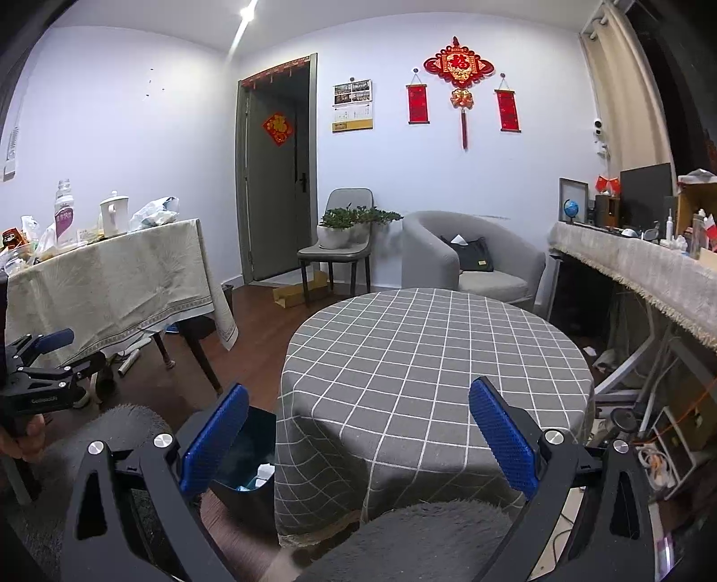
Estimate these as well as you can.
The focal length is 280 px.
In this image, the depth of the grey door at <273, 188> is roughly 2.59 m.
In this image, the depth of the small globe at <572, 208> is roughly 1.29 m.
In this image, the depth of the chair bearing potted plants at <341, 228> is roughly 1.67 m.
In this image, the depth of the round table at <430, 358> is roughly 0.37 m.
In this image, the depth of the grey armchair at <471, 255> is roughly 1.52 m.
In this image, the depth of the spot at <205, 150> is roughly 1.82 m.
